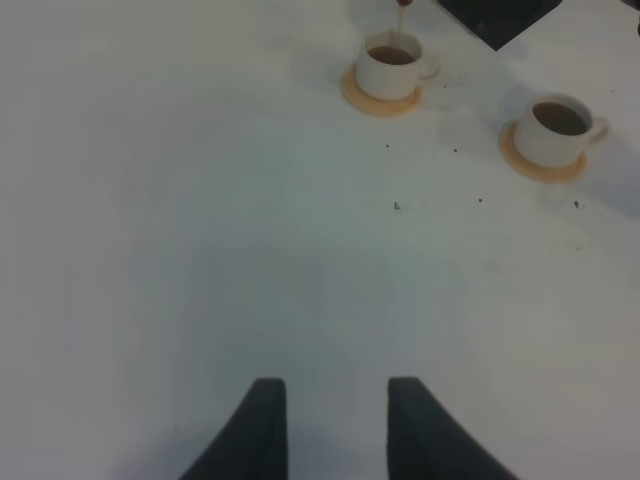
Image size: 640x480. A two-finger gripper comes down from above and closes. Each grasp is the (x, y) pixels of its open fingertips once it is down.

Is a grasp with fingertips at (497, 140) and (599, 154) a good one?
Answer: Yes

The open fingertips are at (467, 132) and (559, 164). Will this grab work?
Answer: No

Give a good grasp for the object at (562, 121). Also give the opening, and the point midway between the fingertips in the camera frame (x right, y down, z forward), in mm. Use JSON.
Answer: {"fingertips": [[503, 125], [594, 160]], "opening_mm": 73, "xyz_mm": [173, -79, 477]}

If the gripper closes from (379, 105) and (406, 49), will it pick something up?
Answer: Yes

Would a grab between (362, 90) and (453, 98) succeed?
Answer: No

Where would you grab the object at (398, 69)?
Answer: [[343, 68], [431, 82]]

